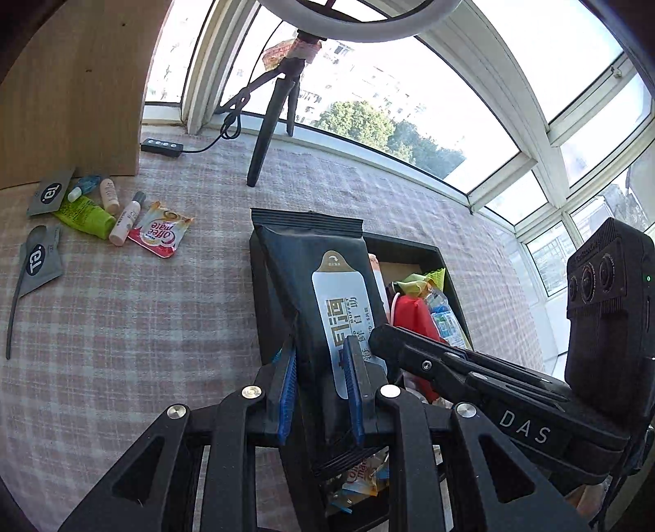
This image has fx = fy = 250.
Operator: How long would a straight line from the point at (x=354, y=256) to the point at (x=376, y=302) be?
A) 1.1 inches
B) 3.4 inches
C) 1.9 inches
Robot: A
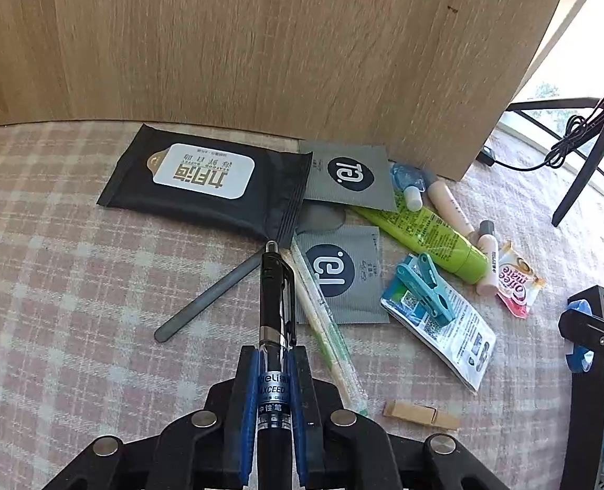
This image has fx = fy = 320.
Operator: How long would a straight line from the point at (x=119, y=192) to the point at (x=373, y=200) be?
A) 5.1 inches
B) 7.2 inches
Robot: B
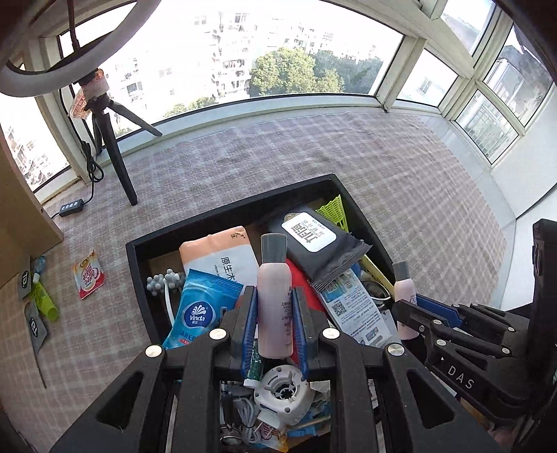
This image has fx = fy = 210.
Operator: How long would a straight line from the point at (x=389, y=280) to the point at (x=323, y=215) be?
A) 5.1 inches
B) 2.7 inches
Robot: A
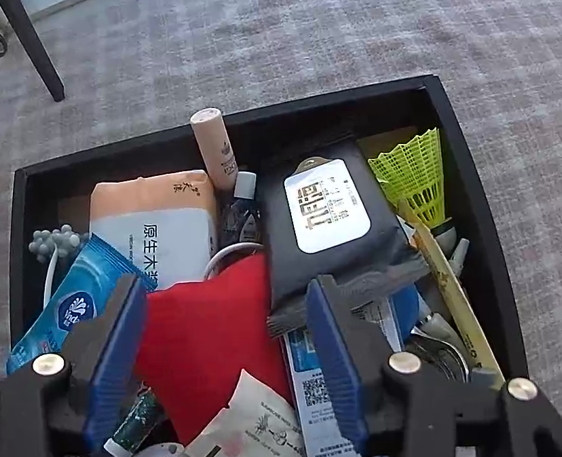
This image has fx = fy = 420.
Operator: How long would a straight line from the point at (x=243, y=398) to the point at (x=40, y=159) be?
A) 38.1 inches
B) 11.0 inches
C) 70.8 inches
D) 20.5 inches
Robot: B
